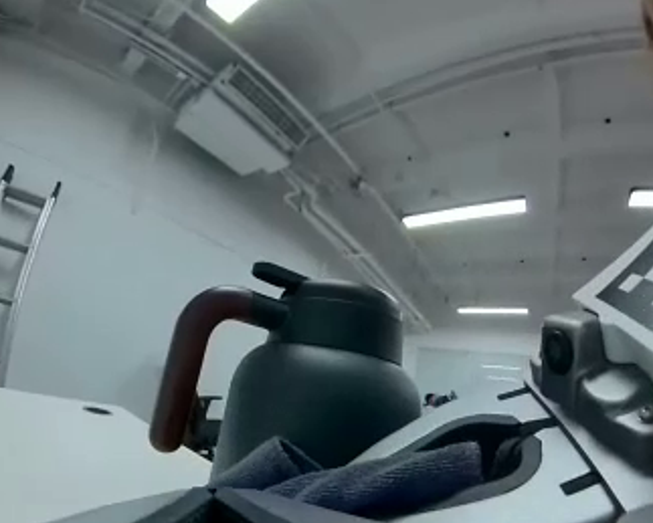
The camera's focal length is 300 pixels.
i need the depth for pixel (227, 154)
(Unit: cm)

approximately 282.6 centimeters

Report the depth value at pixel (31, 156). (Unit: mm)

approximately 1507 millimeters

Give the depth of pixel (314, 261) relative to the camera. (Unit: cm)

approximately 426.3 centimeters

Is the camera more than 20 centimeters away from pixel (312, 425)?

no

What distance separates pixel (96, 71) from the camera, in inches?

approximately 79.8 inches

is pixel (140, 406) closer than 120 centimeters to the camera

no

